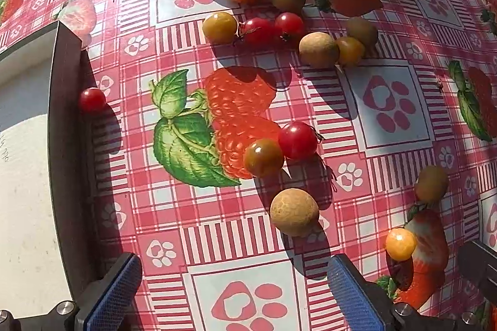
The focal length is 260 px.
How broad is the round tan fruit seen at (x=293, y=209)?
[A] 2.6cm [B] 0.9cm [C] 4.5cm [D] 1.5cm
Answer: A
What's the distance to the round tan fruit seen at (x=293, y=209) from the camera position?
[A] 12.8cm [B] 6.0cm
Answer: A
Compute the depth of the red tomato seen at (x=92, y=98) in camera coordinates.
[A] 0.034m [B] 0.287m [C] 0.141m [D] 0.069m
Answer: C
